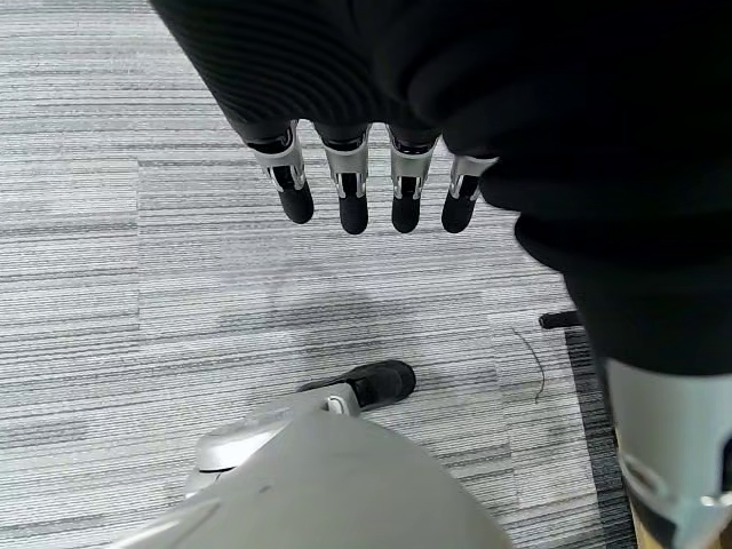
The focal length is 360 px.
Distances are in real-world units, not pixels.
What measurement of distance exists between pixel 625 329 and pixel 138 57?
0.780 m

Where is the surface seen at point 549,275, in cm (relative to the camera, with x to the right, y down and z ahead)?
(30.5, -3.5, 62.3)

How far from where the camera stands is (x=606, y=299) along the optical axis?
0.205 ft

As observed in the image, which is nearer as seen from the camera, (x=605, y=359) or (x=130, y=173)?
(x=605, y=359)

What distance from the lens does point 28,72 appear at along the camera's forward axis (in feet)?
1.835

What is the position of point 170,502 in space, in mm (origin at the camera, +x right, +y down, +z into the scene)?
(-279, 286, 493)

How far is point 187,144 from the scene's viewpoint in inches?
22.54

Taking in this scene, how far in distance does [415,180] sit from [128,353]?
0.529 metres

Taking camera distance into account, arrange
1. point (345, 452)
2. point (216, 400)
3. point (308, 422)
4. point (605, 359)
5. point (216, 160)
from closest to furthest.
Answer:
1. point (605, 359)
2. point (345, 452)
3. point (308, 422)
4. point (216, 400)
5. point (216, 160)

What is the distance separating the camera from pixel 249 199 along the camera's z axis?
1.882 ft

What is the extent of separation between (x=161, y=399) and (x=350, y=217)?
0.473 metres

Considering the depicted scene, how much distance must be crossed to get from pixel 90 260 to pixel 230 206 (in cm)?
21.4

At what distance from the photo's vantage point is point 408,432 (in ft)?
1.809

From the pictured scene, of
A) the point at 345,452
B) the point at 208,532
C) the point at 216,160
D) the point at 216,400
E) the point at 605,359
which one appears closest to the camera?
the point at 605,359

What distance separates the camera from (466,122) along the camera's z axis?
2.41 inches

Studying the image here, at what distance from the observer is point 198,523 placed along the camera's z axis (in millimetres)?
124

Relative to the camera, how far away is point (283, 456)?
175mm

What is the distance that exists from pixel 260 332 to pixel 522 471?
1.520 ft

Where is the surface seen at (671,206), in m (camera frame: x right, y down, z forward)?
(0.042, -0.013, 0.051)

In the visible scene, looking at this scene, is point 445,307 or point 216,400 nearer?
point 216,400

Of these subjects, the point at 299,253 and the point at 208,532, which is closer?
the point at 208,532

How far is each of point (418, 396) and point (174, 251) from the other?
1.437ft

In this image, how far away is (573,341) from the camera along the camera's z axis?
0.610m
